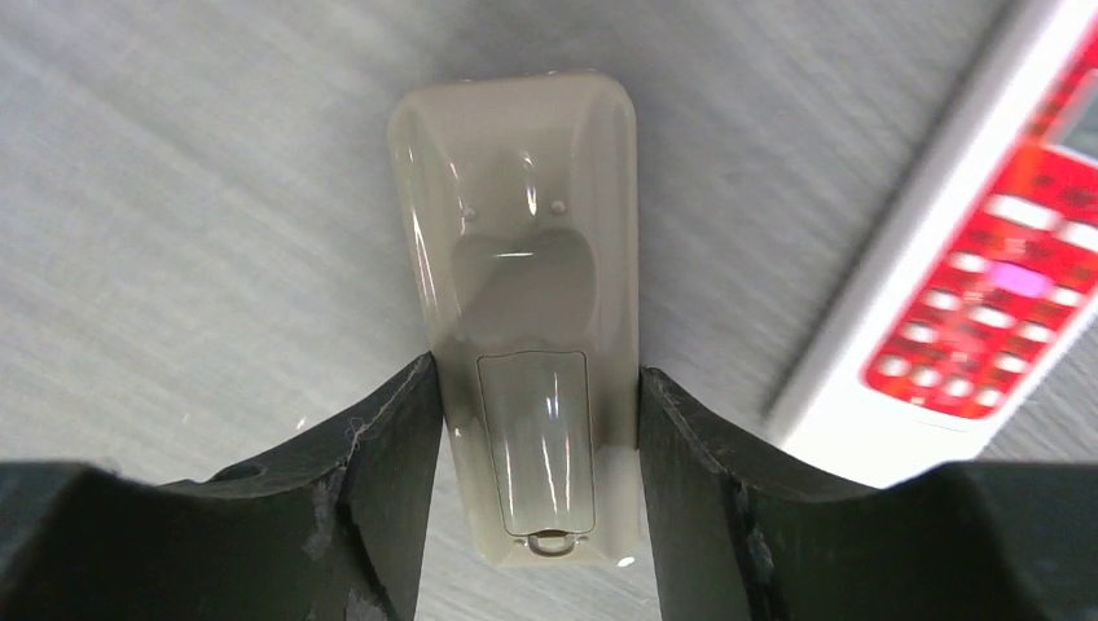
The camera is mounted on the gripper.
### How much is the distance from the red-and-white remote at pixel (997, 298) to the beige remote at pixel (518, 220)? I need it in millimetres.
From the red-and-white remote at pixel (997, 298) to the beige remote at pixel (518, 220) it is 113 mm.

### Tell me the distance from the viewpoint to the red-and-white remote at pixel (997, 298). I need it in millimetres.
From where the picture was taken, the red-and-white remote at pixel (997, 298) is about 129 mm away.

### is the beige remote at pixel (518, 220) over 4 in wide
no

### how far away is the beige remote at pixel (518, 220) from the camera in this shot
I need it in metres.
Along the camera's viewing axis, the beige remote at pixel (518, 220) is 0.118 m out.

